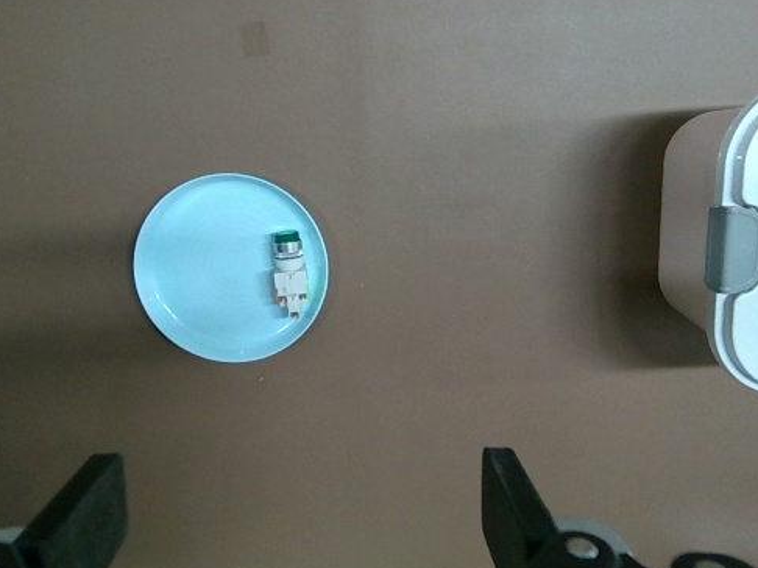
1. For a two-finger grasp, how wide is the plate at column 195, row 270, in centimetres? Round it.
19 cm
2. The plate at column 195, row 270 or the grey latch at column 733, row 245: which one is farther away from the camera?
The plate
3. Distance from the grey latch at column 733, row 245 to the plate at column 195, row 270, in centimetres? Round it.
45 cm
